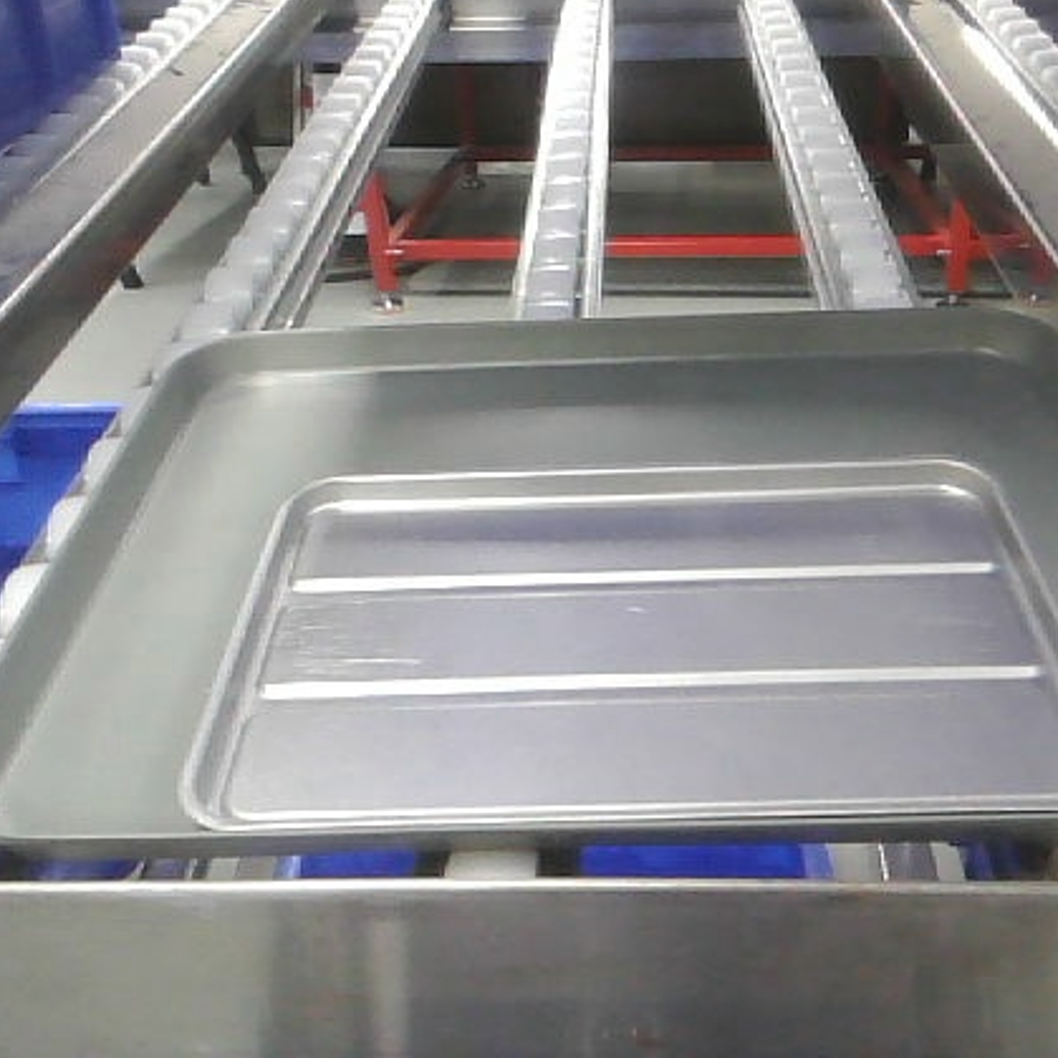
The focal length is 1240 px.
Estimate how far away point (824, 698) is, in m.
0.339
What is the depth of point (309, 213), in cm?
66.3
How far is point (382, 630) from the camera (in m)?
0.364
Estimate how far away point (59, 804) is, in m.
0.317
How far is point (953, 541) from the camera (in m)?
0.391
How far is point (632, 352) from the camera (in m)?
0.500
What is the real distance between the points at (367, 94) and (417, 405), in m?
0.428
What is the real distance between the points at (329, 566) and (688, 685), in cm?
12.1
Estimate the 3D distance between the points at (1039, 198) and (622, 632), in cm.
34.2
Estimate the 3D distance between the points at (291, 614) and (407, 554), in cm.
4.2
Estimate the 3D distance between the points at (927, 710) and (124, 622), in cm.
23.8
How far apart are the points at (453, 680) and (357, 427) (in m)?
0.147
